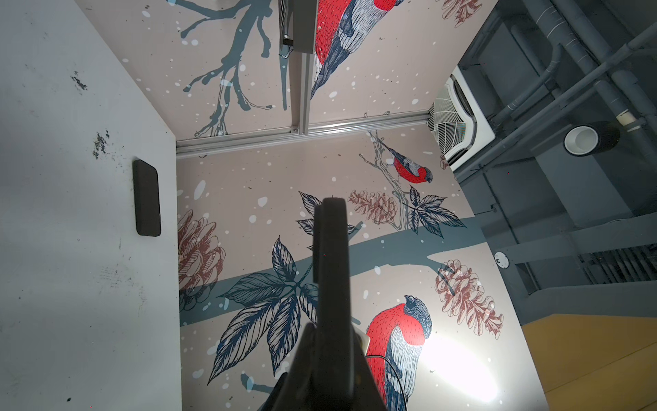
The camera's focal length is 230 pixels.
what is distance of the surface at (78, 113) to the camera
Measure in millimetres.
362 mm, roughly.

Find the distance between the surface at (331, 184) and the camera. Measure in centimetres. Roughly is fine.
Estimated at 80 cm.

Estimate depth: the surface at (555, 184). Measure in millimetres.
Maybe 1763 mm.

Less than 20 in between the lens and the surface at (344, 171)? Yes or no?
no

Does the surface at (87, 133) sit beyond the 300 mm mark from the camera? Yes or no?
yes

